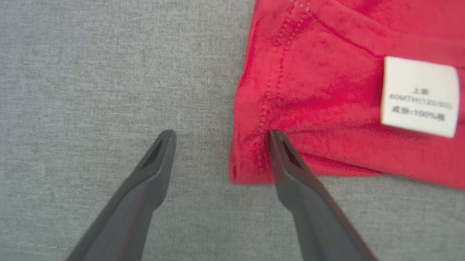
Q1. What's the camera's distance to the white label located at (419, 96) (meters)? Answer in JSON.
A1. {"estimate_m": 0.092}

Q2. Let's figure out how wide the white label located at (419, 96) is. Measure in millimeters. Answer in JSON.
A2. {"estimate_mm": 30}

